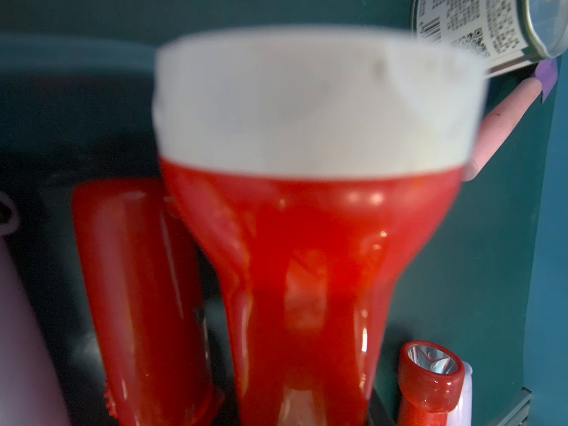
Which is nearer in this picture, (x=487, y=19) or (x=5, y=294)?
(x=5, y=294)

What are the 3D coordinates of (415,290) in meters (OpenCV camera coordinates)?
(0.111, 0.061, 0.204)

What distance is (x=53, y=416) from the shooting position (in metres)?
0.088

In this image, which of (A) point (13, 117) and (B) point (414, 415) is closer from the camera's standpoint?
(A) point (13, 117)

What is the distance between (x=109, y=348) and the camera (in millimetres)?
91

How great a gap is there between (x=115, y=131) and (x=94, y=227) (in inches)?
1.58

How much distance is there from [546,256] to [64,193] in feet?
1.517

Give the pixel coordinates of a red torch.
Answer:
[309, 264]

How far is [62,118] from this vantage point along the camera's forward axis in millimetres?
99

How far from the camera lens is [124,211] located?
0.278ft

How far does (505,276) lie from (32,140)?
1.311 ft

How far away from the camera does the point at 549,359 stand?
31.5 centimetres

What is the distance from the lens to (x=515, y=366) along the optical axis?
12.80 inches

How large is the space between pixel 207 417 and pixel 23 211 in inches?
3.97

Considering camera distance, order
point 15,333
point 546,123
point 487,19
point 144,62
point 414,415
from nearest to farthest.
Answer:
point 15,333 → point 144,62 → point 487,19 → point 414,415 → point 546,123

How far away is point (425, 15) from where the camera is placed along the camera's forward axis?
6.32 inches

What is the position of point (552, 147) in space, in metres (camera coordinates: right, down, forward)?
(0.312, -0.071, 0.283)

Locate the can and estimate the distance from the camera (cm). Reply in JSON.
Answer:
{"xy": [491, 23], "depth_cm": 13.5}

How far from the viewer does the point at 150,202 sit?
0.087 m
